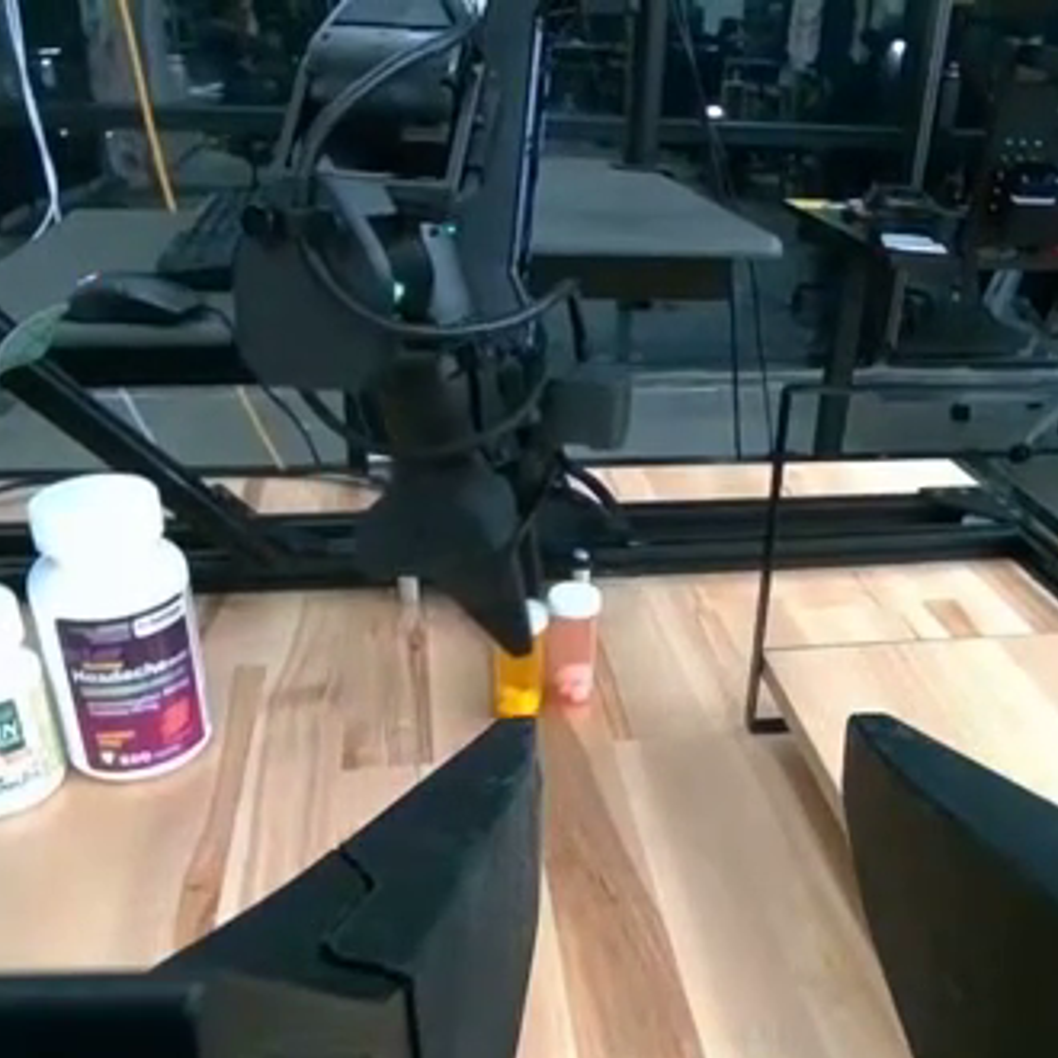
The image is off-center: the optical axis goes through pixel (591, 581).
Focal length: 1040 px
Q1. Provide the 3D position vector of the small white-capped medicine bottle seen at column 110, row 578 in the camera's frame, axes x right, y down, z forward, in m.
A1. (-0.208, -0.001, 0.429)

